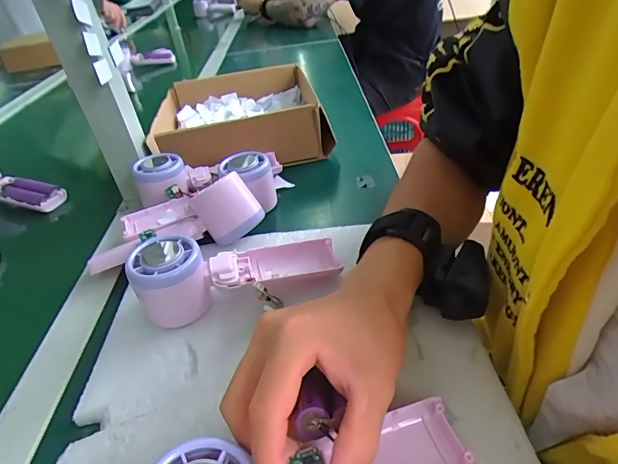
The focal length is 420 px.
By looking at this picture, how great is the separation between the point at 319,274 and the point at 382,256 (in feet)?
0.240

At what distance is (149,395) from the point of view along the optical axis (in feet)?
0.942

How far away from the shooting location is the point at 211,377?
0.292m

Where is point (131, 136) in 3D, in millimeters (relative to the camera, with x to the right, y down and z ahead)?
(-202, -109, 478)

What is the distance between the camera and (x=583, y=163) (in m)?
0.196

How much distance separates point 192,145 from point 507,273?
380 millimetres

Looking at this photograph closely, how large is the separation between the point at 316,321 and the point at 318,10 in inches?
47.50

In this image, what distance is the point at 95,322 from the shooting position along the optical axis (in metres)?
0.357

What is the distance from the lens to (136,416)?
0.899 ft

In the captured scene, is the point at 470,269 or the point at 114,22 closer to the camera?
the point at 470,269

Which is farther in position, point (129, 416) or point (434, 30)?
point (434, 30)

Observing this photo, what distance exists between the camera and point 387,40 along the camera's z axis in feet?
4.287

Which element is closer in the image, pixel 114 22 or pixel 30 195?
pixel 30 195

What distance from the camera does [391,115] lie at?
4.827ft

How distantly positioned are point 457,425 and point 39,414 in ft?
0.924

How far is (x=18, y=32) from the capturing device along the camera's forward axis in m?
1.382

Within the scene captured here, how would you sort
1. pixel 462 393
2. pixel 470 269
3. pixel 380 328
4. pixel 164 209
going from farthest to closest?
pixel 164 209
pixel 470 269
pixel 462 393
pixel 380 328

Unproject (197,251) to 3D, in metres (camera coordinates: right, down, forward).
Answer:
(-0.088, 0.016, 0.330)

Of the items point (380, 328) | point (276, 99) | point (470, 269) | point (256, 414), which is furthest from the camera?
point (276, 99)

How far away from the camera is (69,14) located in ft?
1.276

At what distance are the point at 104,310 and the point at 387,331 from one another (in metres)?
0.256

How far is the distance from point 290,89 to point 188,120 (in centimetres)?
16.4

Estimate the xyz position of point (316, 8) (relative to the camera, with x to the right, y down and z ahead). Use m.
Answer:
(0.020, -0.638, 1.198)
